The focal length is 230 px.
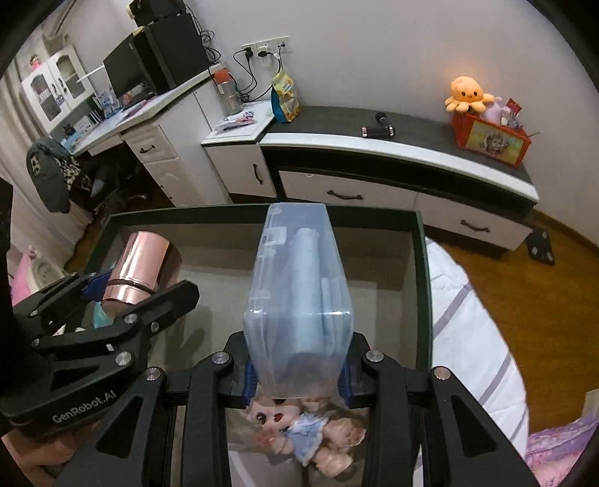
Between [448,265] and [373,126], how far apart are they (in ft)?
2.588

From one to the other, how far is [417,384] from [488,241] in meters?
1.116

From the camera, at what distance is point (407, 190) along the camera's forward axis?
2.590 feet

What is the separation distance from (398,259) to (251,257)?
11.3 cm

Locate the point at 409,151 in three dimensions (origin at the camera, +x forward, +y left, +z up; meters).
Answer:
(0.687, -0.403, 0.375)

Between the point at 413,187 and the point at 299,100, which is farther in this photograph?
the point at 299,100

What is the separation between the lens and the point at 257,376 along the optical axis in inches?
3.06

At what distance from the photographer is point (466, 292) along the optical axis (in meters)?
0.142

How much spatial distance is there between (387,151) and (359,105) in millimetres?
398

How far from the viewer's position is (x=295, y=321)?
0.220 feet

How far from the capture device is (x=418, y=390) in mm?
61

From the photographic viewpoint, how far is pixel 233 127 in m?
0.910

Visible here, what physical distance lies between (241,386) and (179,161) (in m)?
1.031

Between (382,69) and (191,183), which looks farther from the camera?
(191,183)

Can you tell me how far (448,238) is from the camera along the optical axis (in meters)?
0.900

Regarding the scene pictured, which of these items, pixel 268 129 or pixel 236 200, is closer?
pixel 268 129

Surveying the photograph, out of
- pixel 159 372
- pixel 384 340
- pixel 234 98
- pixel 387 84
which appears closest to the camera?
pixel 159 372

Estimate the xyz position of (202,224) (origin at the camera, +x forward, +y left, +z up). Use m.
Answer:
(0.172, 0.074, 0.026)

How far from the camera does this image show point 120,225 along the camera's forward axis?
0.637ft

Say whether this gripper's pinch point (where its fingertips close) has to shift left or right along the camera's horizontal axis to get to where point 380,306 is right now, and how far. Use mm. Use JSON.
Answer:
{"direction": "right", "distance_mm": 59}

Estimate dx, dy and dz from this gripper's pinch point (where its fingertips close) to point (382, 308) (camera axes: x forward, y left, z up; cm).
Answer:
(2.1, -5.9, 0.0)

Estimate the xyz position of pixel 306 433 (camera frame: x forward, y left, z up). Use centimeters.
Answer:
(8.6, -0.5, -8.4)

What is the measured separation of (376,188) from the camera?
0.847 m

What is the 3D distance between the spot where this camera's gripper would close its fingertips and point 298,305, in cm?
6.4

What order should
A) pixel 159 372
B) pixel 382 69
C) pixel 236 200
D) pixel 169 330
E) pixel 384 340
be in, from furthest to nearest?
1. pixel 236 200
2. pixel 382 69
3. pixel 169 330
4. pixel 384 340
5. pixel 159 372

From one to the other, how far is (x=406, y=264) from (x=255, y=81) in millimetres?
1218

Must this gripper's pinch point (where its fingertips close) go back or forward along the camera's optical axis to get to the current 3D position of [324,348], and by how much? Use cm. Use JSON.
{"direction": "back", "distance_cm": 5.9}
